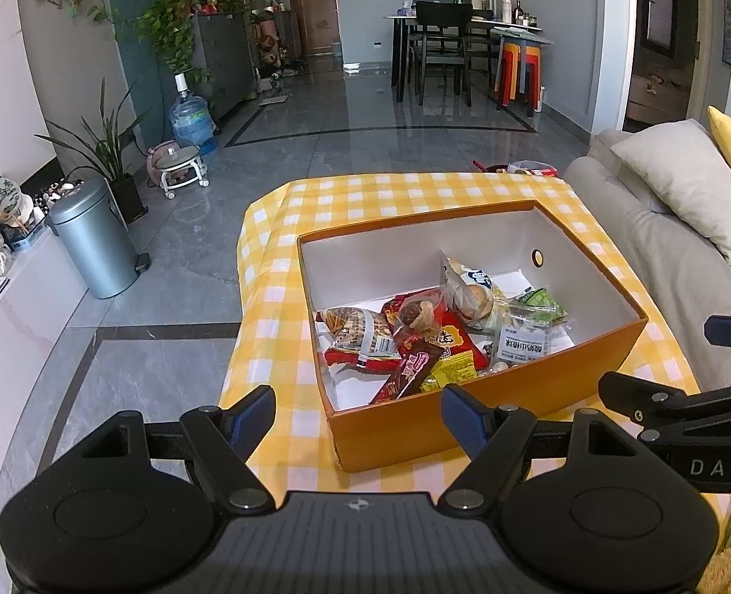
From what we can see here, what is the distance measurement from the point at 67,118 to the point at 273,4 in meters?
4.447

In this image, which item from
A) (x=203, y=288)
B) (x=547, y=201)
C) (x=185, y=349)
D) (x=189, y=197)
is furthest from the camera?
(x=189, y=197)

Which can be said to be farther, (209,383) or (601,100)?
(601,100)

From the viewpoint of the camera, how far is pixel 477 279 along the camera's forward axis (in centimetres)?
38.7

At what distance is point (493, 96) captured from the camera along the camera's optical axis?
2.749m

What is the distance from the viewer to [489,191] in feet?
2.157

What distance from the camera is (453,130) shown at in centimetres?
211.9

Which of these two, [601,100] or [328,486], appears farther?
[601,100]

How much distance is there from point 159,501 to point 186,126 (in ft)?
7.969

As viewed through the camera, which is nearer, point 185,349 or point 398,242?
point 398,242

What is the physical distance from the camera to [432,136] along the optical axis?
2042 millimetres

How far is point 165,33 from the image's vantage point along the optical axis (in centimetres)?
169.2

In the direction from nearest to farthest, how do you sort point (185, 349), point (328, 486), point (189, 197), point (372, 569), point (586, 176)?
point (372, 569) < point (328, 486) < point (586, 176) < point (185, 349) < point (189, 197)

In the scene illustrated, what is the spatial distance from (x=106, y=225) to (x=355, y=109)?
2074 mm

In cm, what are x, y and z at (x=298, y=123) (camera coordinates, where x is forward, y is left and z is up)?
(238.3, 46.8, 123.2)

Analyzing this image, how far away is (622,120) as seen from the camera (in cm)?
178.7

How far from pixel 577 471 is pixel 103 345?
4.213 ft

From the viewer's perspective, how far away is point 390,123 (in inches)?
89.20

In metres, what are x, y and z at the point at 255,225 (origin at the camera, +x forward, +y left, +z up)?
(0.726, 0.225, 0.148)

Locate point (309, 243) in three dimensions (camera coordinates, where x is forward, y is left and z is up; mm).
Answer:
(383, 59, 56)

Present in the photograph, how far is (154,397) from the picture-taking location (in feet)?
2.732

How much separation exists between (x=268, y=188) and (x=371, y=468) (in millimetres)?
1560

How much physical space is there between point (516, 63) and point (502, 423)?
2.848 meters
